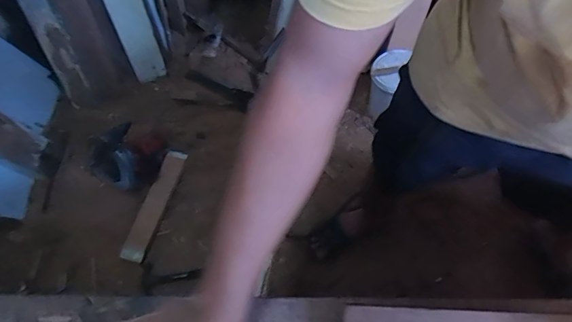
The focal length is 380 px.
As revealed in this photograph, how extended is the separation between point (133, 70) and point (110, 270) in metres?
0.76

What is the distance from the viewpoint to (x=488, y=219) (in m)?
1.19

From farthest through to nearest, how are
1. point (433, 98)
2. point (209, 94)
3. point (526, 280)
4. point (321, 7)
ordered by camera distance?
point (209, 94), point (526, 280), point (433, 98), point (321, 7)

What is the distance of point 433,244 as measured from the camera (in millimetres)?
1211

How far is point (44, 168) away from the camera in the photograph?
138.2 cm

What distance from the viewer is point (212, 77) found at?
150.6 centimetres

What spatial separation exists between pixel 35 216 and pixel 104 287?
1.173 ft

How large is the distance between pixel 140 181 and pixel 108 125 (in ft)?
1.14

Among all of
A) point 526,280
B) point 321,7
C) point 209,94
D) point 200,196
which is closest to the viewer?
point 321,7

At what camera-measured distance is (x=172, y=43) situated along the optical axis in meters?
1.58

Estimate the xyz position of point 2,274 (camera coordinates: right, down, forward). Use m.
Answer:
(-0.852, 0.340, 1.150)

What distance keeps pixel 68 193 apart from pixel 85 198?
0.06 metres

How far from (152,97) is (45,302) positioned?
1.09m

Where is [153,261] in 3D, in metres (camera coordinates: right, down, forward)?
(-0.418, 0.319, 1.210)

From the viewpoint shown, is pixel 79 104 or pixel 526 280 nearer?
pixel 526 280

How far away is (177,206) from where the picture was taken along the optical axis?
4.231 ft

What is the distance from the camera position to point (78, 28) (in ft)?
4.34

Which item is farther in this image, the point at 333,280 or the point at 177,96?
the point at 177,96

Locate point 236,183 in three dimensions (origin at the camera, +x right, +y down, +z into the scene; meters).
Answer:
(-0.048, 0.022, 0.369)

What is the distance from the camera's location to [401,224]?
125.1 cm

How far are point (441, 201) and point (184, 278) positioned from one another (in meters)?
0.86

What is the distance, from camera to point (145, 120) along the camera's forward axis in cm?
136.7

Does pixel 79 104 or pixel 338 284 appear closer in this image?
pixel 338 284
